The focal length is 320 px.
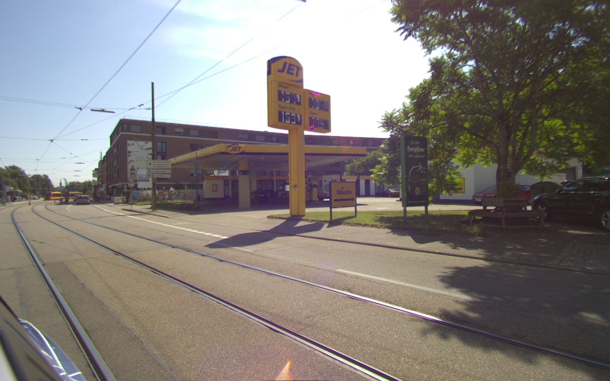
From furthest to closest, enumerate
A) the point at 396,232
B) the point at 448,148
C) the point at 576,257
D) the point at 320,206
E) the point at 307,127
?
the point at 320,206 → the point at 307,127 → the point at 448,148 → the point at 396,232 → the point at 576,257

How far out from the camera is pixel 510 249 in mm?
7431

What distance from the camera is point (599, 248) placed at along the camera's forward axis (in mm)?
7157

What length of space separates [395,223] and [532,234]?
13.8ft

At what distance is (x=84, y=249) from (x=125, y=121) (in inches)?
2732

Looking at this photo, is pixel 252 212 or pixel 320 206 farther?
pixel 320 206

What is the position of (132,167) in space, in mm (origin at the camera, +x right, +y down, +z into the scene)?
(-36307, -4689, 68492)

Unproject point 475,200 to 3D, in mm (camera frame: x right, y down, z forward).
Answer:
(12406, 790, 22501)

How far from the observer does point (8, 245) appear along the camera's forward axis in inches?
388

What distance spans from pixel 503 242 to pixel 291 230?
23.3ft

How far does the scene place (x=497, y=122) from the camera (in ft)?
39.0

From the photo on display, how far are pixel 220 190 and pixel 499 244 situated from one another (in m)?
42.4

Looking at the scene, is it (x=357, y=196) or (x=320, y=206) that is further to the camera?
(x=320, y=206)

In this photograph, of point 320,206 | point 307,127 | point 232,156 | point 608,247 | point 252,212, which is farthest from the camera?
point 232,156

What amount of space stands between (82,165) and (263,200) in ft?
190

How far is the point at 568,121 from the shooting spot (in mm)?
12866

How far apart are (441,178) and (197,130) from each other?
7024cm

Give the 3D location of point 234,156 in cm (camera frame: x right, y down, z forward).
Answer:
(-623, -305, 2992)

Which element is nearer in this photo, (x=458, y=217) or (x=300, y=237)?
(x=300, y=237)

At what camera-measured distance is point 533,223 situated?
33.3ft

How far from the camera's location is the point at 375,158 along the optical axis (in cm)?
5828

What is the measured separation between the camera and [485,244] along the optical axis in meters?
8.03

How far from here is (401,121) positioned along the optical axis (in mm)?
14673
